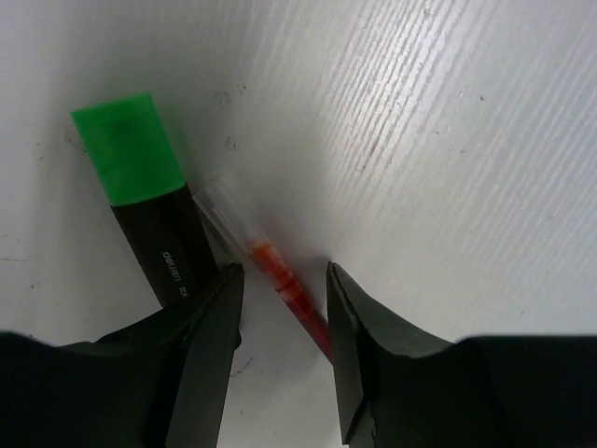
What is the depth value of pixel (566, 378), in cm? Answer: 3.2 cm
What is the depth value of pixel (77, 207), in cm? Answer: 13.7 cm
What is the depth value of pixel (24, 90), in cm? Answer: 12.1 cm
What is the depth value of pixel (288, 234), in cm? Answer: 14.4 cm
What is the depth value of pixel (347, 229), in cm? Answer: 14.5 cm
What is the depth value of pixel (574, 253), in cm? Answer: 15.3 cm
